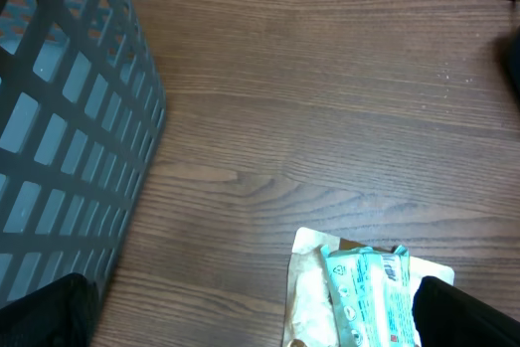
How far does the hand have to reach forward to get level with the green packet, in m? Digits only.
Answer:
0.149
Relative to the hand, does the green packet fall on the left or right?
Answer:
right
